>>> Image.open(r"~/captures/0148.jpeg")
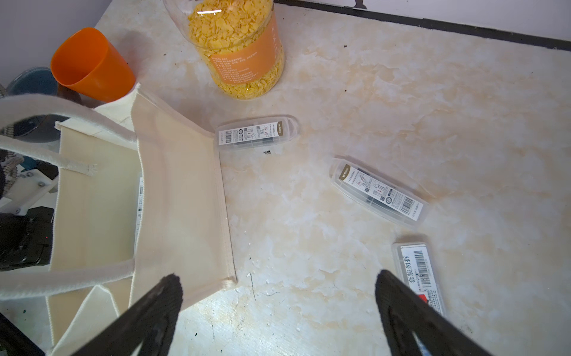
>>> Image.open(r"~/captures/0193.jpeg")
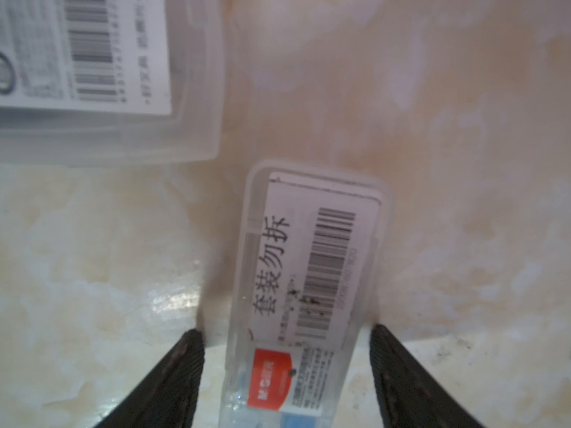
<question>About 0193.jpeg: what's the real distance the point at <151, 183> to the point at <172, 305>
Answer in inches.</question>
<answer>1.8</answer>
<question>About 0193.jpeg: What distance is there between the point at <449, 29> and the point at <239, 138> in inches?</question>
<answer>2.8</answer>
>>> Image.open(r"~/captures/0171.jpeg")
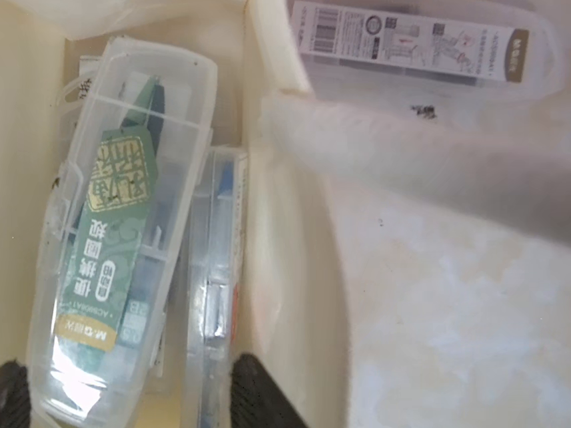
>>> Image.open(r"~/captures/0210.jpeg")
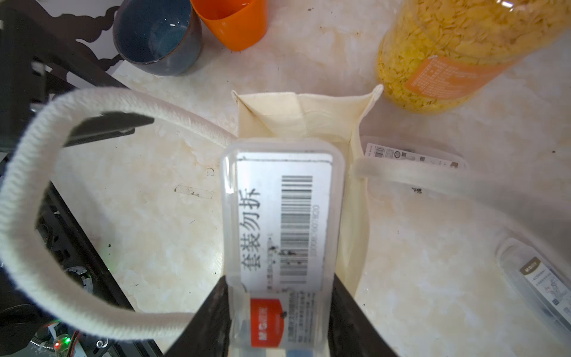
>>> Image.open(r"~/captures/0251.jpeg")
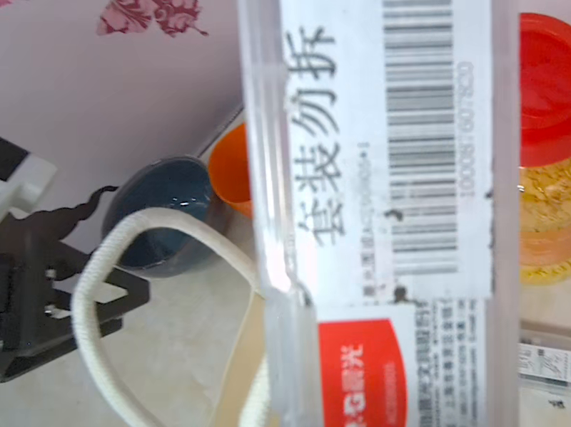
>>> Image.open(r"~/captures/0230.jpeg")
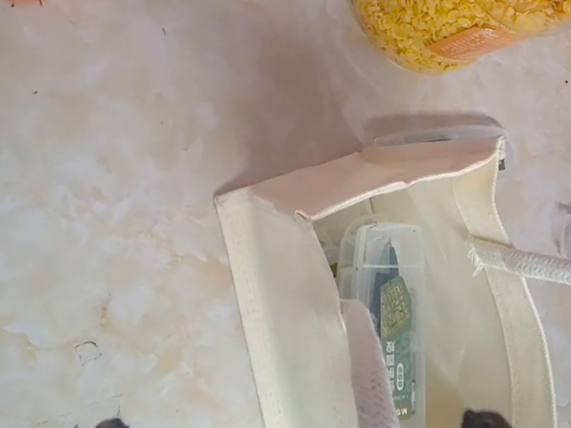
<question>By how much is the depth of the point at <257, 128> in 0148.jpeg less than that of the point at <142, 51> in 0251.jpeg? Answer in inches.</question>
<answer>13.9</answer>
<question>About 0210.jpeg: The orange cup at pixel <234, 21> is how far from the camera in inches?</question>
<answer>11.3</answer>
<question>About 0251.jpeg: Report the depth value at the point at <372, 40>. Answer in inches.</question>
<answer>2.8</answer>
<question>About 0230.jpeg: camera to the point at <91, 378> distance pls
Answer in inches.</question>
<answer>13.8</answer>
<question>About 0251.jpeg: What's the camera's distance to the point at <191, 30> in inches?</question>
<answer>28.1</answer>
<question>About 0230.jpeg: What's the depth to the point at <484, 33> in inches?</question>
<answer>13.9</answer>
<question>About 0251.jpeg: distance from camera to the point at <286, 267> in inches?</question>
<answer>3.1</answer>
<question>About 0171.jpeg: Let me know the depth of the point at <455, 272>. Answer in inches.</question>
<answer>11.2</answer>
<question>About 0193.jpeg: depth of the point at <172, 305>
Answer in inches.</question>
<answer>3.8</answer>
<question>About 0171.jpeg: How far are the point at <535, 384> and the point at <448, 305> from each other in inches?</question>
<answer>2.2</answer>
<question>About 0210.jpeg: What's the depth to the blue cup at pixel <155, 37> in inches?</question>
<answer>14.5</answer>
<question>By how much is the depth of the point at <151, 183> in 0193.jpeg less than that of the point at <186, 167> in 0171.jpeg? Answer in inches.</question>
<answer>3.0</answer>
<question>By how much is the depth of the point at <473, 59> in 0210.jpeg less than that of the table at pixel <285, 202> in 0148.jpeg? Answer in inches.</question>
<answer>5.4</answer>
